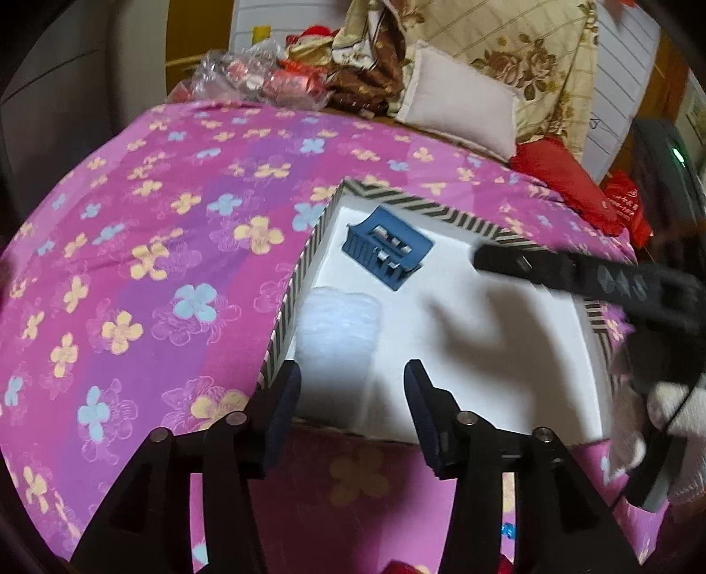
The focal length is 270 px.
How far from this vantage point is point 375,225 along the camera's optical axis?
0.234 meters

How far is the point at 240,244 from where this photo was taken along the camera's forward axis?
0.219 meters

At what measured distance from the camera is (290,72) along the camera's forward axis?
1.836 feet

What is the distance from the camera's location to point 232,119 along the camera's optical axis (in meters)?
0.432

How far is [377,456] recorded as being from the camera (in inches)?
5.80

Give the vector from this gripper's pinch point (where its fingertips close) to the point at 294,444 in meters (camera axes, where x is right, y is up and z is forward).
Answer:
(-0.036, -0.054, 0.013)

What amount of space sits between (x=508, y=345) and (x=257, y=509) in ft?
0.766

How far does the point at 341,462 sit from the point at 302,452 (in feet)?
0.079

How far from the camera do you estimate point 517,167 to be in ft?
2.097

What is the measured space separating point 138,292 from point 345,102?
0.730 meters

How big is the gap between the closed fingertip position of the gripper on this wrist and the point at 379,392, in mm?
52

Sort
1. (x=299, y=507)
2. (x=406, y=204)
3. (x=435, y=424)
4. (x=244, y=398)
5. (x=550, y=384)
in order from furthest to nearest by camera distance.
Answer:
(x=406, y=204) > (x=550, y=384) > (x=244, y=398) > (x=299, y=507) > (x=435, y=424)

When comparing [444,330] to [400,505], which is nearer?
[400,505]

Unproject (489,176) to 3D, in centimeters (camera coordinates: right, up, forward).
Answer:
(26.1, 23.1, 43.8)

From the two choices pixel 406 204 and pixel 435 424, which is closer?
pixel 435 424

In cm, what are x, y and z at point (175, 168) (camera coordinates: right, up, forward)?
(-25.5, 18.5, 29.5)

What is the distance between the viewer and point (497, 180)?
1.409ft

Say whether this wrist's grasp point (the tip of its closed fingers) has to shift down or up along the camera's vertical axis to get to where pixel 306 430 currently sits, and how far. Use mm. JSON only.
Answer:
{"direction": "down", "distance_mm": 47}

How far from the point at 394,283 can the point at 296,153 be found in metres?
0.269

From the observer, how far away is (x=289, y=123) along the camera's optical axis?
1.447 feet

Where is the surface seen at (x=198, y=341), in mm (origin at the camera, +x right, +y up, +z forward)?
(-110, -32, 169)

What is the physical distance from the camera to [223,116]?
0.439 m

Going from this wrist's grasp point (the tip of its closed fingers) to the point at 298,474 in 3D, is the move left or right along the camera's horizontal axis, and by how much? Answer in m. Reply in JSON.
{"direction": "left", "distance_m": 0.032}

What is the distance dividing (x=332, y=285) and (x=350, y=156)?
26.1 cm

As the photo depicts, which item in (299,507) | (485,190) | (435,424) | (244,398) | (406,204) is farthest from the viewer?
(485,190)

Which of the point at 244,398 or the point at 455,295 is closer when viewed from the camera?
the point at 244,398

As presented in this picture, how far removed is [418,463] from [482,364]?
0.097 meters
